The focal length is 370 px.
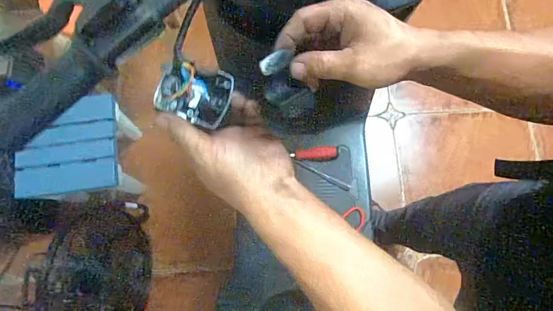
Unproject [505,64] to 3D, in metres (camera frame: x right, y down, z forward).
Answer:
(0.196, -0.078, 0.313)

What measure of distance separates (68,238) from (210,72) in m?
0.957

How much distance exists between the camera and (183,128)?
0.306 metres

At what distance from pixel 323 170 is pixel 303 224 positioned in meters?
0.641

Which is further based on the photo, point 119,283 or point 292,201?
point 119,283

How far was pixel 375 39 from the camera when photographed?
11.46 inches

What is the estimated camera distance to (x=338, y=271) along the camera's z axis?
277mm

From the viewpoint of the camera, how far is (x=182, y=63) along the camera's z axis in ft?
1.033

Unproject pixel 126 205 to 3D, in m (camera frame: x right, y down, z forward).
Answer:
(-0.466, 0.155, 1.139)

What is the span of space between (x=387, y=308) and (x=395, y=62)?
188 millimetres

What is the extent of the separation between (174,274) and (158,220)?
185mm

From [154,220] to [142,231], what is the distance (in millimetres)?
59

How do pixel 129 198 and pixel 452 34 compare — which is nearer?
pixel 452 34

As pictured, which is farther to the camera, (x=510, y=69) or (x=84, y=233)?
(x=84, y=233)

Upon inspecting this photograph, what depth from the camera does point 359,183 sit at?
921 millimetres

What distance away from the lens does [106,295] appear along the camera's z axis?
3.557 ft

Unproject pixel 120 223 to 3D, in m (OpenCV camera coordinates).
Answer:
(-0.488, 0.212, 1.149)

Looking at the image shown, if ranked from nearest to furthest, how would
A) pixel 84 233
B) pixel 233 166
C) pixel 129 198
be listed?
pixel 233 166 → pixel 84 233 → pixel 129 198

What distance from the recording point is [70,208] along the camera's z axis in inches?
48.83

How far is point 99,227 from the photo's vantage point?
1108mm

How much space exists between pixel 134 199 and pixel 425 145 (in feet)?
3.183

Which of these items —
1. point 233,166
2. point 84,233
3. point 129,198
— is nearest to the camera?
point 233,166

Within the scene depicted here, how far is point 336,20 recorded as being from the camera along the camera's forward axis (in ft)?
0.968
